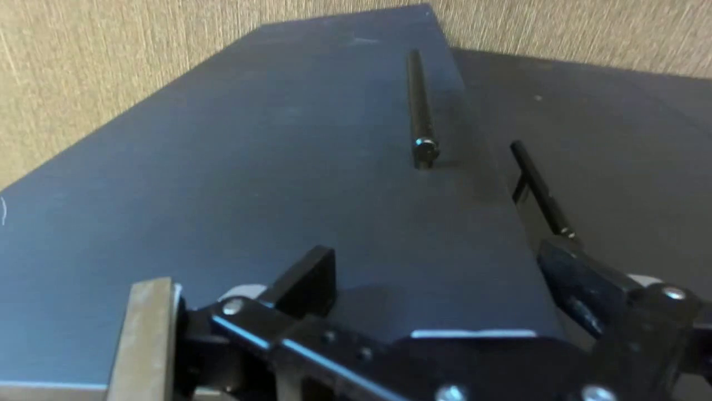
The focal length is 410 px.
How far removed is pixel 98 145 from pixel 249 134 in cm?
11.8

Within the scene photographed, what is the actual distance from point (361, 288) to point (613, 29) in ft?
2.889

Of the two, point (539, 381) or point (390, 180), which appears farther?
point (390, 180)

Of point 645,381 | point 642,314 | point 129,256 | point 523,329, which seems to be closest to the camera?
point 645,381

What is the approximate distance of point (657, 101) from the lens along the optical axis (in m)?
0.665

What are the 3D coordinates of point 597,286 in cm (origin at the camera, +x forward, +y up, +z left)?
(12.4, -2.6, -7.3)

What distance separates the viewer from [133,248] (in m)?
0.187

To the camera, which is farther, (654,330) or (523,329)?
(523,329)

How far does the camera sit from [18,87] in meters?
1.055

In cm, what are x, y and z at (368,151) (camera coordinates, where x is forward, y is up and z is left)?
(24.2, 3.0, -0.7)

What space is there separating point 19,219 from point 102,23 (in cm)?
91.8

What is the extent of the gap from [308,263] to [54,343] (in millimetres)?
96

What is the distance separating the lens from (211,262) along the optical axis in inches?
6.79

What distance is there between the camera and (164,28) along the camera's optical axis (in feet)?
3.024

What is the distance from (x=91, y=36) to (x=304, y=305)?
44.31 inches

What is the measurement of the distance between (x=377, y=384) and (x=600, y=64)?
944mm

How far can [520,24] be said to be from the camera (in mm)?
798

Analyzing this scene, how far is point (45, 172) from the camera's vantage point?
272 mm

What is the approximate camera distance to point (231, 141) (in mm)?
278

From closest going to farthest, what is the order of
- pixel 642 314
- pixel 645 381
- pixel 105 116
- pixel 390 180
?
pixel 645 381, pixel 642 314, pixel 390 180, pixel 105 116

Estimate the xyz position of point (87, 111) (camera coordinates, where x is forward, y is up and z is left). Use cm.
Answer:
(106.9, 23.8, 70.7)

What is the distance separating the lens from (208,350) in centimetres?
8.8

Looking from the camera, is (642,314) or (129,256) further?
(129,256)
